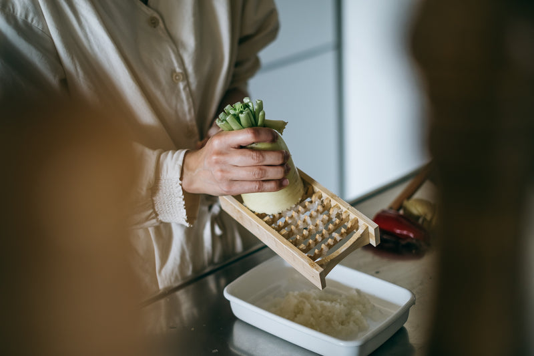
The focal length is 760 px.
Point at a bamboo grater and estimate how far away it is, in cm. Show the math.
Pixel: (309, 230)
Edge pixels: (221, 206), (378, 242)
Apparent size = sqrt((378 - 221)^2 + (242 - 206)^2) = 161 px
True size: about 20.0 cm
Distance = focal length * true size / apparent size = 760 * 20.0 / 161 = 94.4 cm
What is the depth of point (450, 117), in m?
0.65
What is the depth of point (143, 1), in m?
1.11
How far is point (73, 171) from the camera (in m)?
0.94
